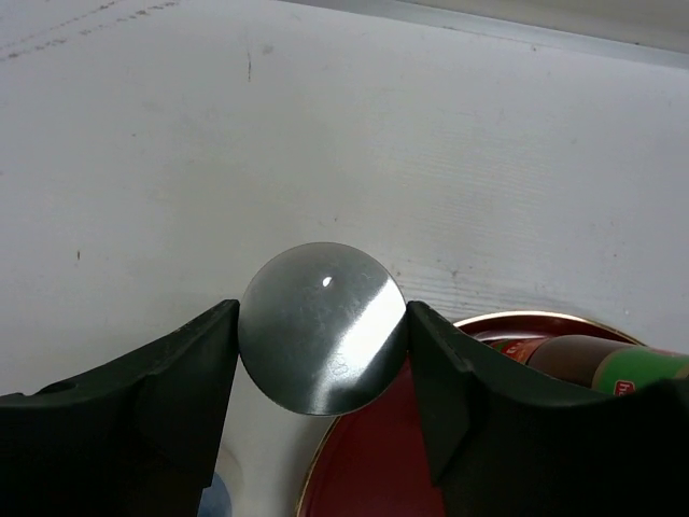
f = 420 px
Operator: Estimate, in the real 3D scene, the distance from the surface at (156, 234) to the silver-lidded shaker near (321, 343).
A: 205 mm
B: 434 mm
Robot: A: 205 mm
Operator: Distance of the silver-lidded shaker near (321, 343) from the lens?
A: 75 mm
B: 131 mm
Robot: B: 131 mm
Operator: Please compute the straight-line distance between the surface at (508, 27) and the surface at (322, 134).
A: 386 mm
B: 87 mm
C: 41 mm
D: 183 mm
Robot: D: 183 mm
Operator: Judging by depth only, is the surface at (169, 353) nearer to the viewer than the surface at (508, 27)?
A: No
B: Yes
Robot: B: Yes
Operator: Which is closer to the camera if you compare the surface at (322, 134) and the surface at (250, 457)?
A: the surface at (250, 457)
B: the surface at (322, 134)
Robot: A: the surface at (250, 457)
